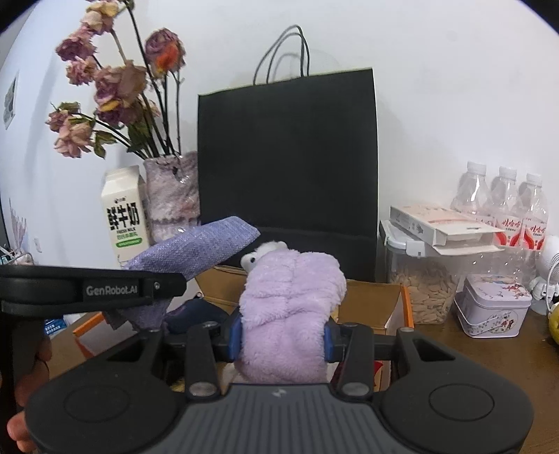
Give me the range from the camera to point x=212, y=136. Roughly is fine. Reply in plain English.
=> Along the camera's viewing axis, point x=212, y=136 is 331 millimeters out.
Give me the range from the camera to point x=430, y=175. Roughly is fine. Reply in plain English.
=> Along the camera's viewing axis, point x=430, y=175 is 347 millimeters out.
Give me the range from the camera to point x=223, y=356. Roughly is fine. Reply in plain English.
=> Along the camera's viewing axis, point x=223, y=356 is 92 millimeters out.
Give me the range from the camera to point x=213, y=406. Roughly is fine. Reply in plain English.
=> Along the camera's viewing axis, point x=213, y=406 is 50 millimeters out.
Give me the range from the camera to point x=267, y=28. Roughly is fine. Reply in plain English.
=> Along the camera's viewing axis, point x=267, y=28 is 331 millimeters out.
